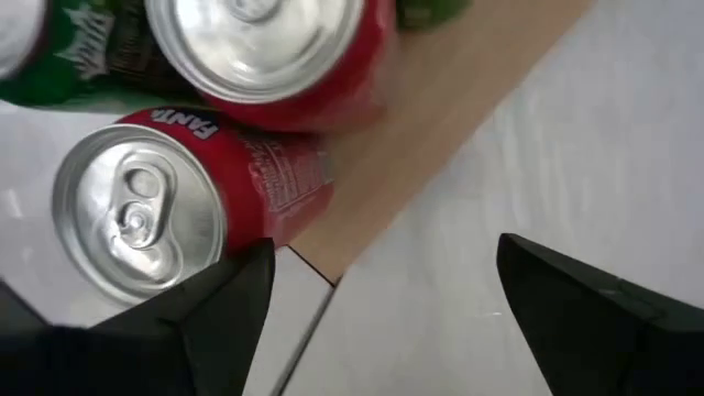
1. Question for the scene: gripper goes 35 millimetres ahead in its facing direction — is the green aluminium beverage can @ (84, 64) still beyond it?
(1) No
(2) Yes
(1)
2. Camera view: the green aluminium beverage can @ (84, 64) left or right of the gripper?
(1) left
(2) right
(1)
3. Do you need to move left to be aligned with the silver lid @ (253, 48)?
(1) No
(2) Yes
(2)
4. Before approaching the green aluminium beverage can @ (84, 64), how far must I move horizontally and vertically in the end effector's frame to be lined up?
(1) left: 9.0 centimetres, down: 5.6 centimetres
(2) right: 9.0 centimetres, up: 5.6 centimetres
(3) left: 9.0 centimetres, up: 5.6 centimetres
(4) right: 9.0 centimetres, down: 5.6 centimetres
(3)
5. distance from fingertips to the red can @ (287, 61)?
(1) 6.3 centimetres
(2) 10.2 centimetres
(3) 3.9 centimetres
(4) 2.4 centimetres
(1)
